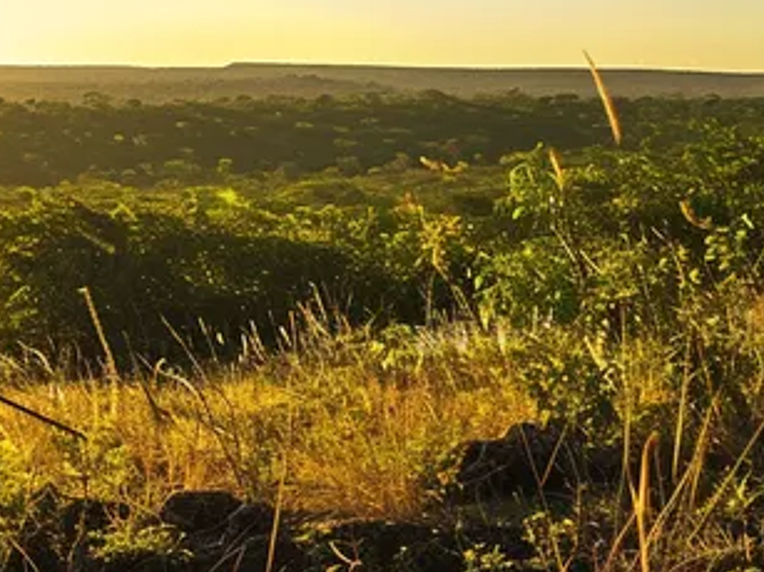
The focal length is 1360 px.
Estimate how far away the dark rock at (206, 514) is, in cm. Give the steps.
Opposite edges: (160, 509), (241, 508)
True span ≈ 28.9 cm
Span in the image = √((241 - 160)² + (509 - 508)²) = 81 px
Depth = focal length × true span / span in the image = 1360 × 28.9 / 81 = 485.2 cm
